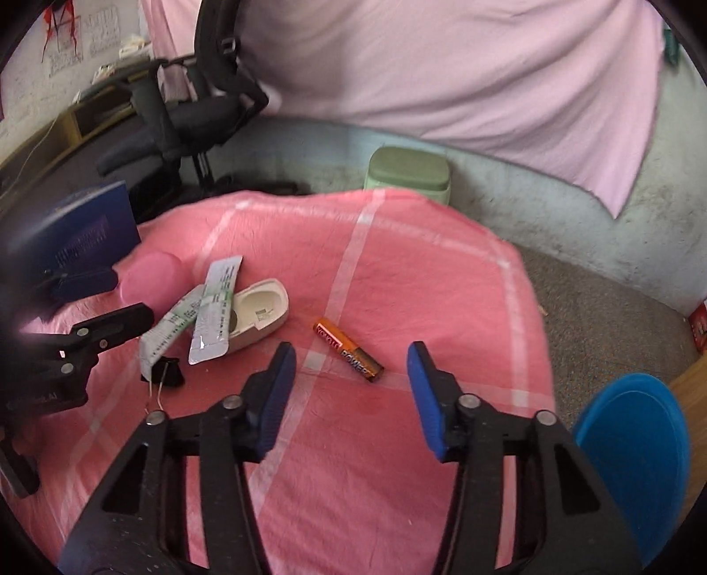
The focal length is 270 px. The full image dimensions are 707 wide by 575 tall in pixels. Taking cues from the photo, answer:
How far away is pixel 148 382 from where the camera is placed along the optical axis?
0.359 feet

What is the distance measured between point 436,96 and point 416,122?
111 millimetres

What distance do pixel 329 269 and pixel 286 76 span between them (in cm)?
88.2

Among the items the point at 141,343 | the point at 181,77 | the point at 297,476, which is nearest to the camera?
the point at 297,476

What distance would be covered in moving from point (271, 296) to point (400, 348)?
70 millimetres

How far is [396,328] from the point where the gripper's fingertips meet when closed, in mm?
27

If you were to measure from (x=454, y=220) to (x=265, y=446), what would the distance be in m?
0.189

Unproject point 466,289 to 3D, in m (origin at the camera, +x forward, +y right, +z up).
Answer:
(0.149, 0.069, -0.005)

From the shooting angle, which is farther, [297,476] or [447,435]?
[297,476]

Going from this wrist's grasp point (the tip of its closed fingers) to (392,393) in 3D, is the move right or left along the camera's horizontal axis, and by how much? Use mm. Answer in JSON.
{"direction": "right", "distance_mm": 18}

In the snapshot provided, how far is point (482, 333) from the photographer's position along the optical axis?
129mm

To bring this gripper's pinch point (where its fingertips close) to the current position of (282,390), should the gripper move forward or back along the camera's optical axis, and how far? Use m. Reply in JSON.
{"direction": "back", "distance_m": 0.037}

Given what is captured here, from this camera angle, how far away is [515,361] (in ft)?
0.386

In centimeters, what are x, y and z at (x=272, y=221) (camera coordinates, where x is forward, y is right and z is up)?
(18.7, -5.5, 4.3)

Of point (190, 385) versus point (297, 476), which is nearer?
point (297, 476)

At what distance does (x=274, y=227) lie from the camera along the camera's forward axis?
18.3cm

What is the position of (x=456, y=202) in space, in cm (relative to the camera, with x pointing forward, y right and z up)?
(90.7, 39.4, 28.8)

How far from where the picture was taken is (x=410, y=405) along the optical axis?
10.7cm

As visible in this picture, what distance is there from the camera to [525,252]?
897mm

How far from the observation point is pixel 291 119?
86.1 cm

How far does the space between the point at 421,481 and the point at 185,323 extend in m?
0.134

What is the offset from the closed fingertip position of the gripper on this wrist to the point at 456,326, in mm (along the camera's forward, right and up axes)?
(4, 55, 13)

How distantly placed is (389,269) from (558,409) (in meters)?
0.755

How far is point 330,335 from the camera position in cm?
12.9

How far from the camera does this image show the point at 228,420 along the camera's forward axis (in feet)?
0.213

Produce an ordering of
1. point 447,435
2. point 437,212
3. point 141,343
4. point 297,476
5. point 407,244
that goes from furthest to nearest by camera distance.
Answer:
1. point 437,212
2. point 407,244
3. point 141,343
4. point 297,476
5. point 447,435

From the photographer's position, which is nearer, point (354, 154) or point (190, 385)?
point (190, 385)
